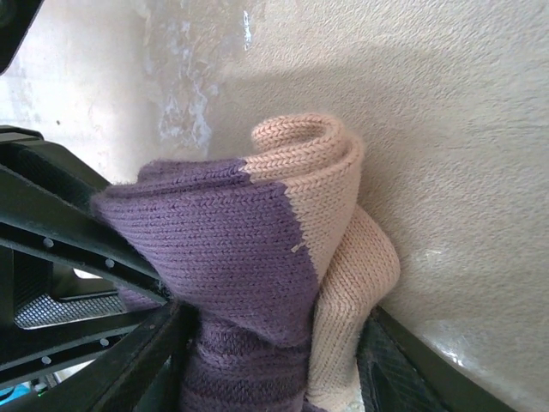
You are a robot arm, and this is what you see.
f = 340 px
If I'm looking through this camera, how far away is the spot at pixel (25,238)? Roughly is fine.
~0.08 m
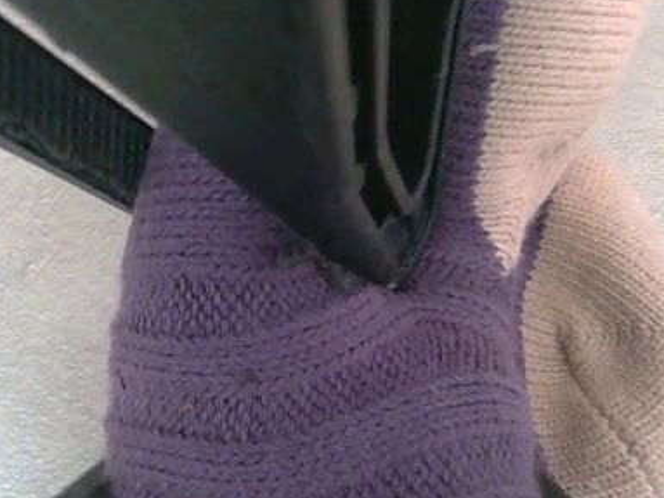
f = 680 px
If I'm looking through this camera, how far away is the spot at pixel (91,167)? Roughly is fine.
~0.07 m
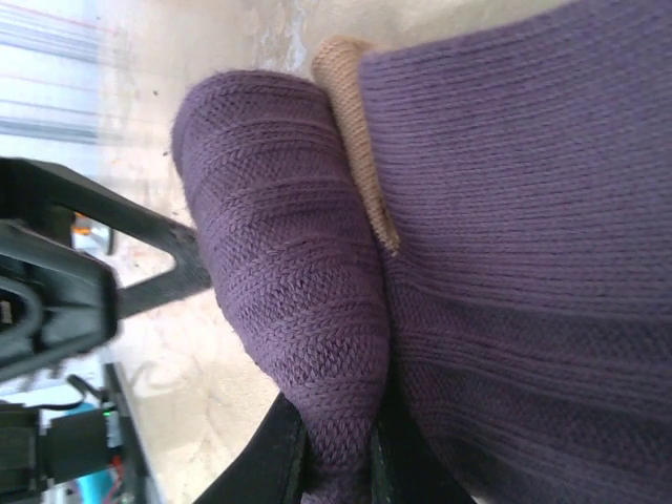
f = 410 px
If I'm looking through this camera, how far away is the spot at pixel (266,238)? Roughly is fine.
~0.07 m
